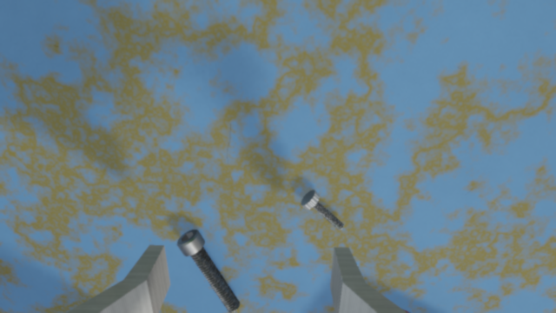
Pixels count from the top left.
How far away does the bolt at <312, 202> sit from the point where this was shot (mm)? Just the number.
143
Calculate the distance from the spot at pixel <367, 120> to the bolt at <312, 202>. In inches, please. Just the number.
1.7
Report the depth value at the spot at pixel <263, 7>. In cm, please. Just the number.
12.1
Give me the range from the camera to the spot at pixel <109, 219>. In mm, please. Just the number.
164
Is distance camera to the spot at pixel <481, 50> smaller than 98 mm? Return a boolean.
False
